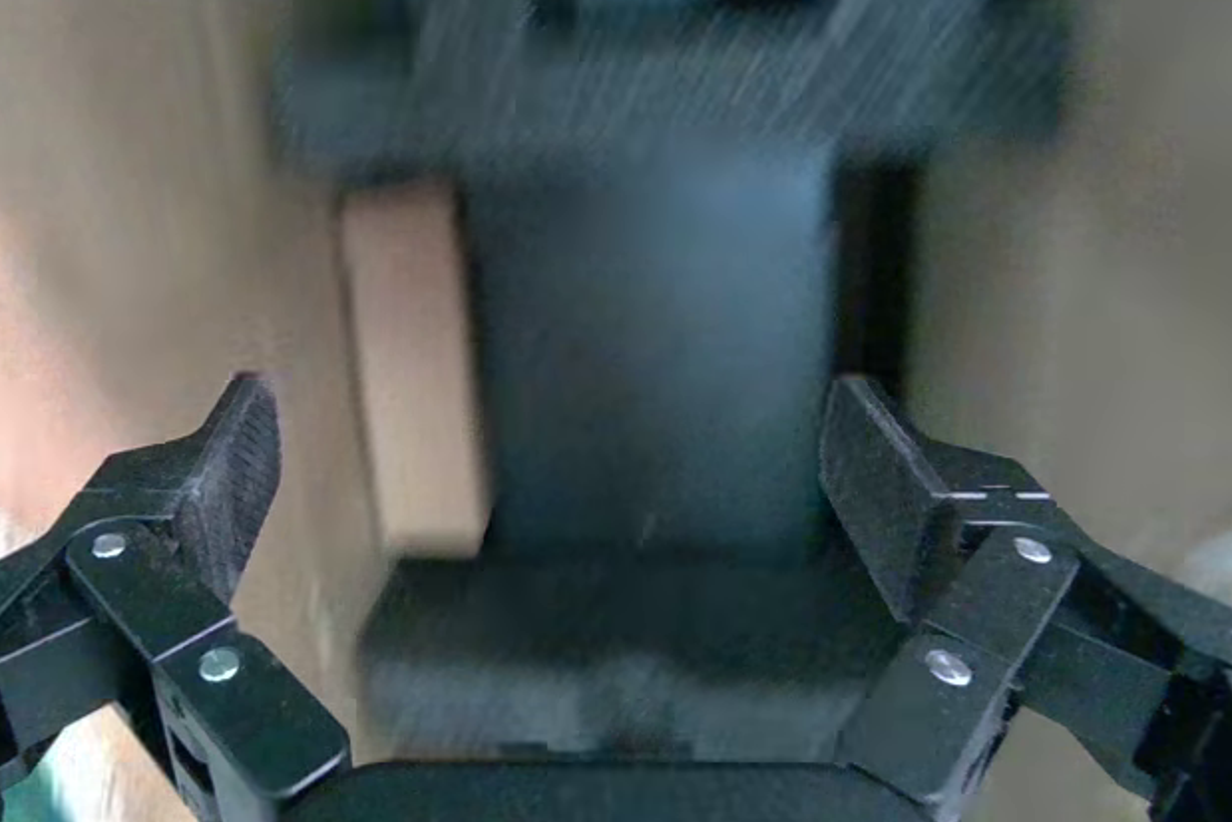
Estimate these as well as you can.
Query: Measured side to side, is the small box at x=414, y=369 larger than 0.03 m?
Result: yes
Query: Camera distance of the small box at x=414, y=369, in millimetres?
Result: approx. 424 mm
